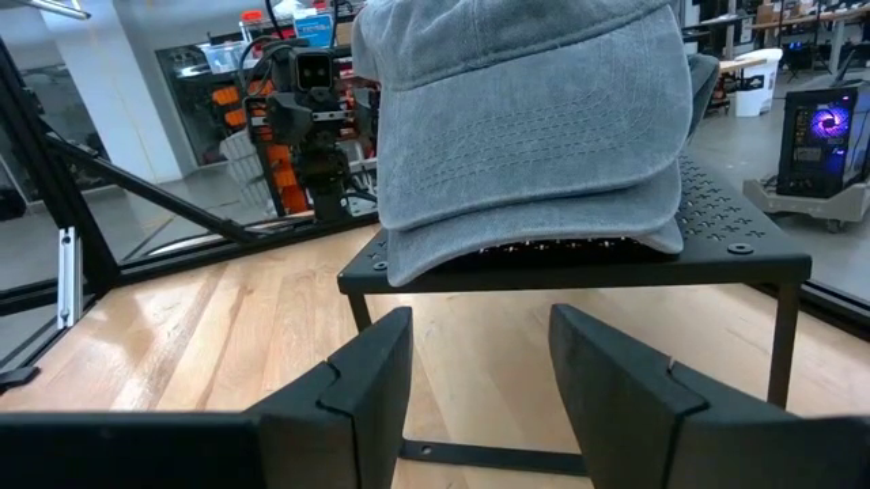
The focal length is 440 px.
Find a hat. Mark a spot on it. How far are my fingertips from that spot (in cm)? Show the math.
Where the fingertips would meet: at (479, 321), depth ~ 10.9 cm
Hat: at (536, 88), depth ~ 18.1 cm
Ahead = object depth - fingertip depth = 18.1 - 10.9 = 7.2 cm
Right of the fingertips ~ 3.1 cm
Down from the fingertips ~ -8.5 cm
Total distance = sqrt(ahead**2 + right**2 + down**2) = sqrt(7.2**2 + 3.1**2 + (-8.5)**2) = 11.6 cm
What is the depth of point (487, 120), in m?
0.185
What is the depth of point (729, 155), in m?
3.027
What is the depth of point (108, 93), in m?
4.335
